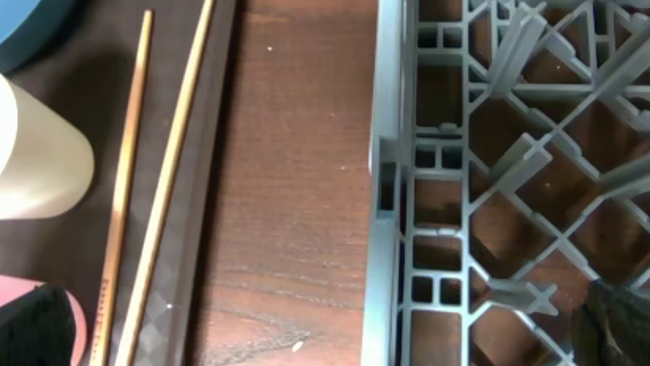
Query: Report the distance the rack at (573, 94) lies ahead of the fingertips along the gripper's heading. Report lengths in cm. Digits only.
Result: 18.0
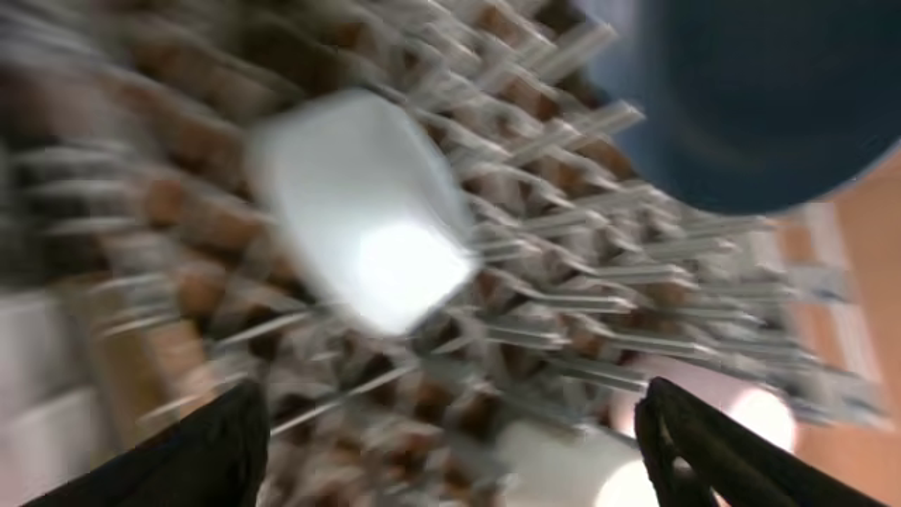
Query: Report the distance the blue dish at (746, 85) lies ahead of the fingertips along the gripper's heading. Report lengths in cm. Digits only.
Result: 19.0
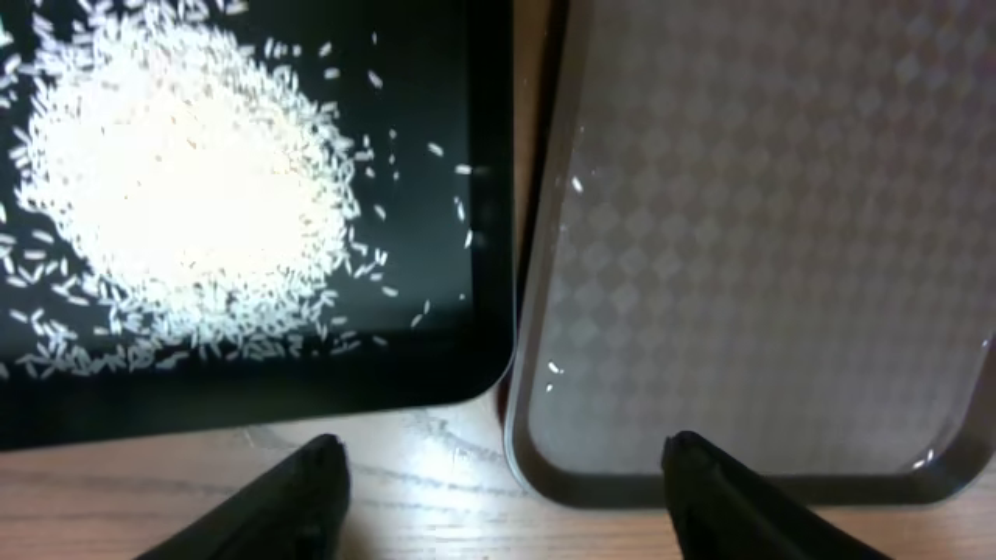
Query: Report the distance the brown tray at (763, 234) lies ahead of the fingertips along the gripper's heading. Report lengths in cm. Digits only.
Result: 16.1
